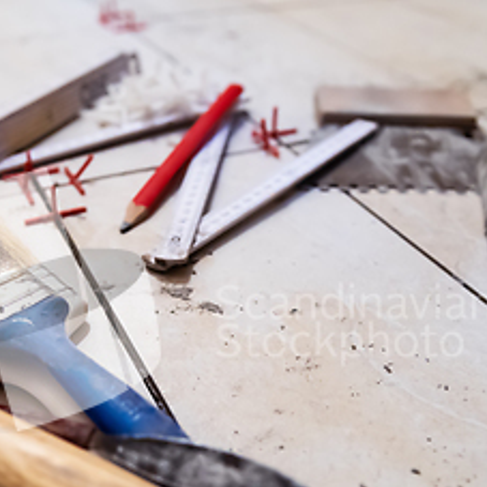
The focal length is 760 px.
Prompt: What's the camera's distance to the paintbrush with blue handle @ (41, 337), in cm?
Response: 31.7 centimeters

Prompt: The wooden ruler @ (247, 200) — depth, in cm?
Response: 44.7 centimeters

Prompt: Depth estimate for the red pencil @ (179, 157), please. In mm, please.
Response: 475 millimeters

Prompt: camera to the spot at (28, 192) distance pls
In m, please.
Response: 0.466 meters

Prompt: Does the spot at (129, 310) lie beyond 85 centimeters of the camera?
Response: no

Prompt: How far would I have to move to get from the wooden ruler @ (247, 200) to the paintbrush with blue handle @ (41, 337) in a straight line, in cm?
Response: 17.9 centimeters

